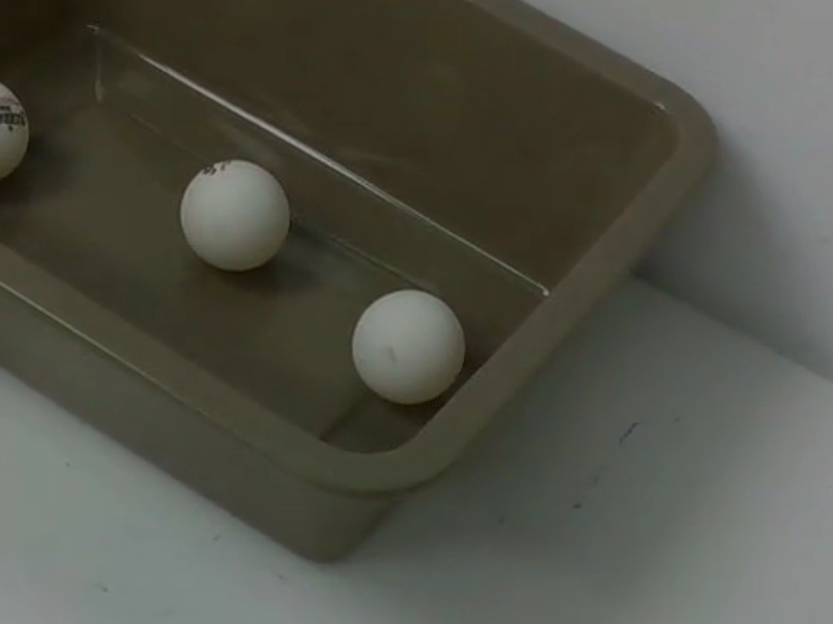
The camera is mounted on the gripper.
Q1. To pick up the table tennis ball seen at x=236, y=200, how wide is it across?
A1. 3.9 cm

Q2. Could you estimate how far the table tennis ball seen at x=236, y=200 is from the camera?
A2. 58.7 cm

